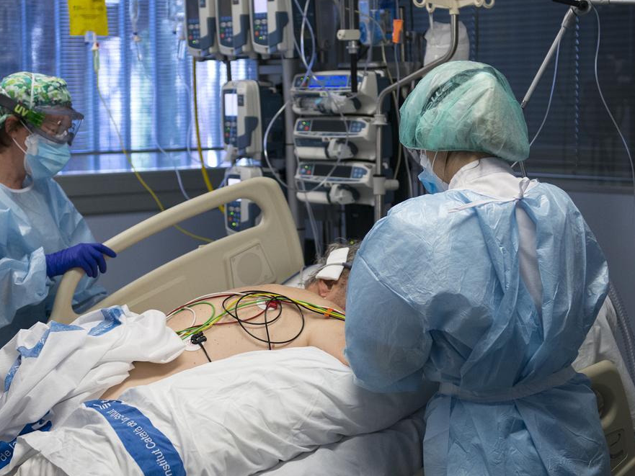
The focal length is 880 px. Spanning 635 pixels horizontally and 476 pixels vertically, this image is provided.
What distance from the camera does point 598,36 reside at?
3007 millimetres

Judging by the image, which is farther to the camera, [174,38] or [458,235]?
[174,38]

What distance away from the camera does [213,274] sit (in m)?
2.65

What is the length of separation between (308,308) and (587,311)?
2.60 feet

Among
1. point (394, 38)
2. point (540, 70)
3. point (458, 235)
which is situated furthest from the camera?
point (394, 38)

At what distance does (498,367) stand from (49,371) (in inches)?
38.6

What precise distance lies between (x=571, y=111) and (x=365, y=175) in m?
0.85

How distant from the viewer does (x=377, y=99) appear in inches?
123

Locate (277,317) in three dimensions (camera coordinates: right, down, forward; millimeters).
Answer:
(-104, 206, 2263)

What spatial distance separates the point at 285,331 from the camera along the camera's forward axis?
2.23 m

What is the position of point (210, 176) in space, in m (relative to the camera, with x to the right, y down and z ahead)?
(-0.53, -0.30, 4.34)

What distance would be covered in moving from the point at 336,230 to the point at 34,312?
1454 mm

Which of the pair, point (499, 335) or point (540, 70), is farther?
point (540, 70)

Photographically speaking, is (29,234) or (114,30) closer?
(29,234)

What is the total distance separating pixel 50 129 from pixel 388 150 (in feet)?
4.03

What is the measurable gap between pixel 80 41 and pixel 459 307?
301cm

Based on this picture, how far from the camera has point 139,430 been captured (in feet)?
5.64

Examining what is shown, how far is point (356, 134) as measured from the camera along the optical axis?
3.17m

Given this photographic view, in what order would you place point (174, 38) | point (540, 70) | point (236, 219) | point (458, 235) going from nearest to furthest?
point (458, 235)
point (540, 70)
point (236, 219)
point (174, 38)

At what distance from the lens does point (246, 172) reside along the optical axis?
11.9 feet

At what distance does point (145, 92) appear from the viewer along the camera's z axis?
4253 mm

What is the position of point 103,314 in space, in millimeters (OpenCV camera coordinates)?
(-564, 201, 2305)

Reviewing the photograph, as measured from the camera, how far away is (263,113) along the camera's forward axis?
3635 mm
